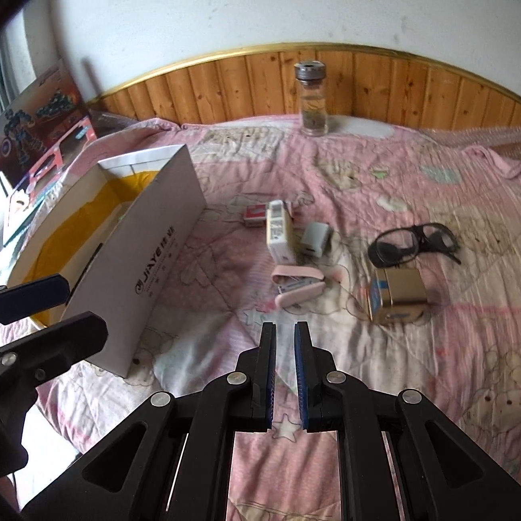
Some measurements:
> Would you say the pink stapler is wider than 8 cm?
nope
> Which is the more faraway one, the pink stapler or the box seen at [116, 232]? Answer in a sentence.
Depth comparison of the pink stapler and the box seen at [116, 232]: the farther is the pink stapler.
